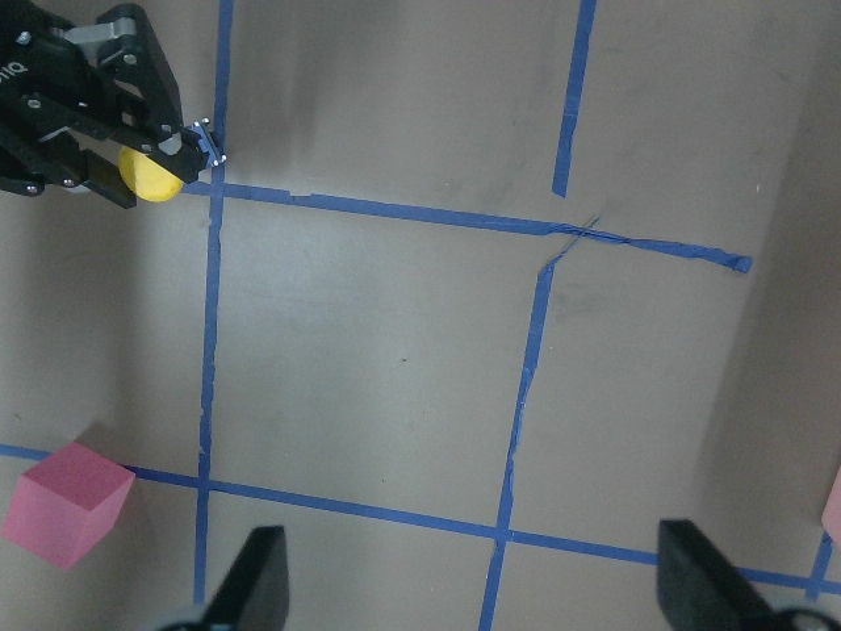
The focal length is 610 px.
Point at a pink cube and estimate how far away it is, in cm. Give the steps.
Position in the image: (68, 498)
Opposite edges: (20, 479), (111, 528)
Apparent span = sqrt((111 - 20)**2 + (528 - 479)**2) = 103 px
True span ~ 8.0 cm
Depth = focal length * true span / apparent span = 610 * 8.0 / 103 = 47.4 cm
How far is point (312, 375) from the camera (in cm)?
46.8
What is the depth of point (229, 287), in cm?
46.1
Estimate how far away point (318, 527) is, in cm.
49.5
